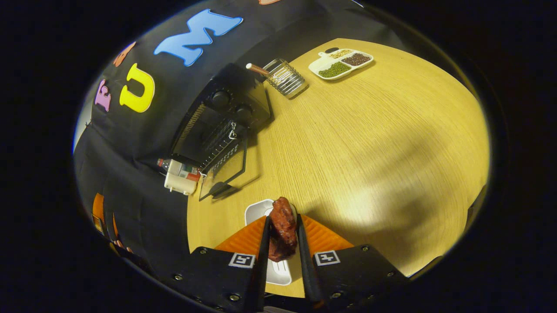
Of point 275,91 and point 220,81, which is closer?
point 220,81

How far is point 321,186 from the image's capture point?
182 mm

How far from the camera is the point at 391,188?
0.376 ft

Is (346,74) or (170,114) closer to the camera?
(346,74)

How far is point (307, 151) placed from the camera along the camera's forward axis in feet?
0.737

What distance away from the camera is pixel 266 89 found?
452 mm

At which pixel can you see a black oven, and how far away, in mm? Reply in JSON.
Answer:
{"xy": [219, 119], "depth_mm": 436}

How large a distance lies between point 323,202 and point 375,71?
0.293 m

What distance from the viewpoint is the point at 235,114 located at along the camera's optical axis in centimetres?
29.2

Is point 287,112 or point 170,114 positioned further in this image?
point 170,114

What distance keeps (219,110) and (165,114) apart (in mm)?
576

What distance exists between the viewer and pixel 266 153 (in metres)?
0.299

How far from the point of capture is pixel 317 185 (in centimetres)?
18.7

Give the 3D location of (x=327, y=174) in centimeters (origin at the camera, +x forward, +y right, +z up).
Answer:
(18.4, 6.5, -2.3)

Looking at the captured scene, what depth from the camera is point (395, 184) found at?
11.3 cm

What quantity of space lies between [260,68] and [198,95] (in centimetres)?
14.1

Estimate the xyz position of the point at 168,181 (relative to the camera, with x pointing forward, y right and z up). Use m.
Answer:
(0.481, -0.514, -0.117)

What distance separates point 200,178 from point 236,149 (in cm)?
31.3

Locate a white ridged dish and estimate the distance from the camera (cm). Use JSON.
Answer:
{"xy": [261, 211], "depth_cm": 21.5}

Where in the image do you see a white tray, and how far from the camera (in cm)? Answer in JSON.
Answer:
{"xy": [340, 64], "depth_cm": 22.2}
